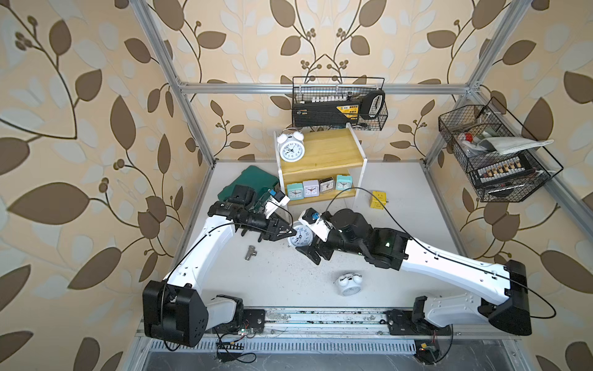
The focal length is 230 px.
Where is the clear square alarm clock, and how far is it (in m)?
(326, 185), 0.875 m
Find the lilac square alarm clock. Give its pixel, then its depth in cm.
(311, 188), 86.0 cm
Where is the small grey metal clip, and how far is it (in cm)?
(251, 251), 89.9 cm
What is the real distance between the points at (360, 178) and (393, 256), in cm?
37.9
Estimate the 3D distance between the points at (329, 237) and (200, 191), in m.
0.84
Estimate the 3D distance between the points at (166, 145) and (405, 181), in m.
1.10
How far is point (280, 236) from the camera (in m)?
0.69
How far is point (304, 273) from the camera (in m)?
0.86
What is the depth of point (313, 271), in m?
0.87
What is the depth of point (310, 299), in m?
0.81
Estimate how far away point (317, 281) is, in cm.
84.4
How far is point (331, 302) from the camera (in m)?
0.80
